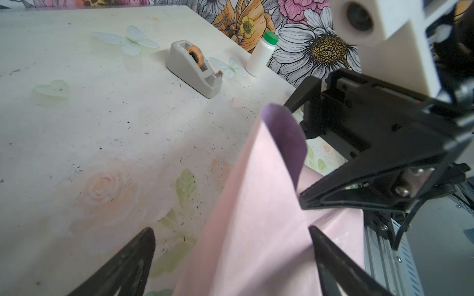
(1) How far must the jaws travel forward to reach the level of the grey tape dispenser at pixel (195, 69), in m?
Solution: 0.294
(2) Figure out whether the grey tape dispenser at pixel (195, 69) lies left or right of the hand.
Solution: left
